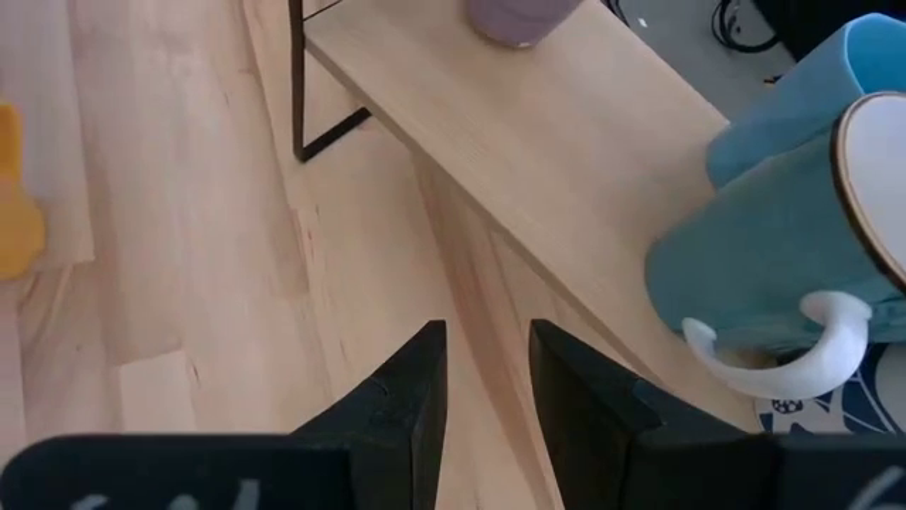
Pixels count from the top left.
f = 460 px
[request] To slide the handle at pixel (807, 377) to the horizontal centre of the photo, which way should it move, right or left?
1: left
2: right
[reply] 1
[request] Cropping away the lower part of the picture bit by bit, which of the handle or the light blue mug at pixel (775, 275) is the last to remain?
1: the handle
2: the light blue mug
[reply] 2
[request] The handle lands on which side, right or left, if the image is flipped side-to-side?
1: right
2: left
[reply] 2
